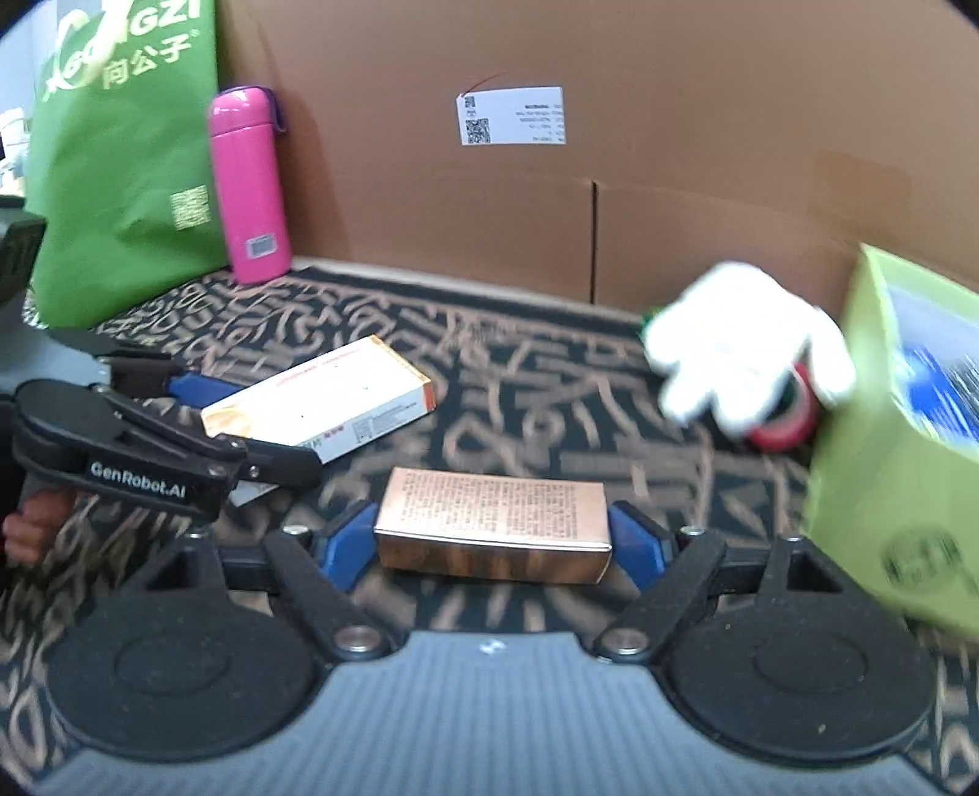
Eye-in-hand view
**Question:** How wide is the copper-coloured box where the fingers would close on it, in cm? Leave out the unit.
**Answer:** 3.3

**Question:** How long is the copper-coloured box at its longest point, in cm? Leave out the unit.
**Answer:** 6.9

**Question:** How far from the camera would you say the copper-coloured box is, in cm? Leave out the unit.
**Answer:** 13.0

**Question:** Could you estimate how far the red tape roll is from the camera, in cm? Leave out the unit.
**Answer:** 18.9

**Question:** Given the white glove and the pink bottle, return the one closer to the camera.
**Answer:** white glove

